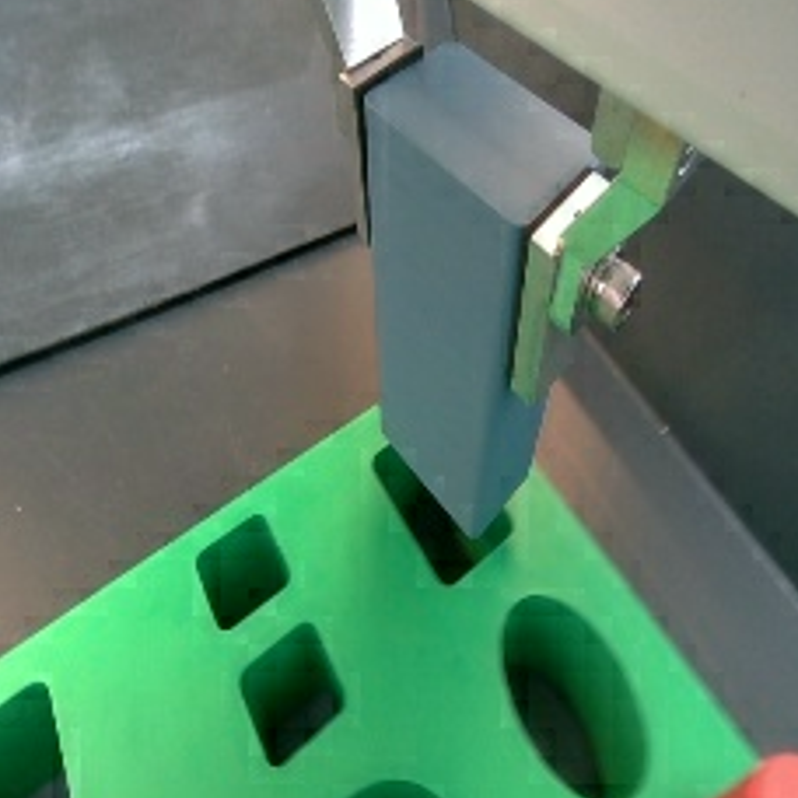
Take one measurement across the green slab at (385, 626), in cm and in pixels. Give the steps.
True size ≈ 20.5 cm
Edge pixels: (54, 626), (656, 626)
Apparent size = 656 - 54 = 602 px
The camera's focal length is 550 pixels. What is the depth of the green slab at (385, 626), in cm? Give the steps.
Depth = focal length × true size / apparent size = 550 × 20.5 / 602 = 18.7 cm
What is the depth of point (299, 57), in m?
0.354
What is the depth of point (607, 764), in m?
0.203
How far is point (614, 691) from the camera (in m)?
0.190
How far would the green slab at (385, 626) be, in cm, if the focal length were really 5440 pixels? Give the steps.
Depth = focal length × true size / apparent size = 5440 × 20.5 / 602 = 185.2 cm
